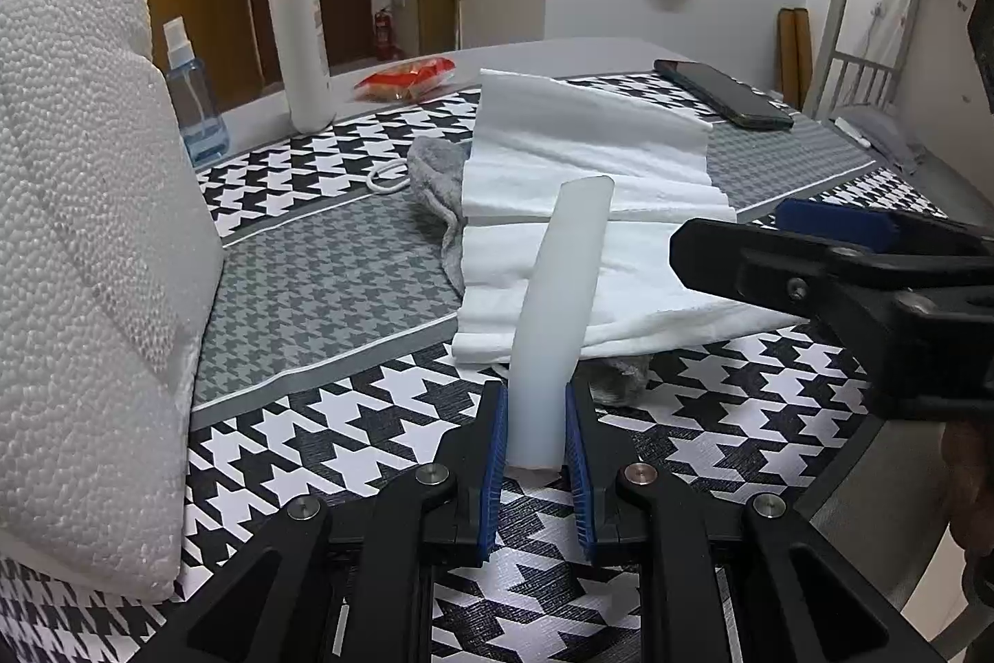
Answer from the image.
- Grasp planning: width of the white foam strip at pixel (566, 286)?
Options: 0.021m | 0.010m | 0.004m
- 0.021m
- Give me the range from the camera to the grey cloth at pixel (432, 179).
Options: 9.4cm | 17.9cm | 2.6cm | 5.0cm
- 17.9cm
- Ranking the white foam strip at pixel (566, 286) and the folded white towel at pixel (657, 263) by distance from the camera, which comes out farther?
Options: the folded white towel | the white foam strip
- the folded white towel
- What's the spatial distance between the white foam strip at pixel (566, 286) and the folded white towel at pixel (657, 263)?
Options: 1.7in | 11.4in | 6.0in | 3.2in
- 1.7in
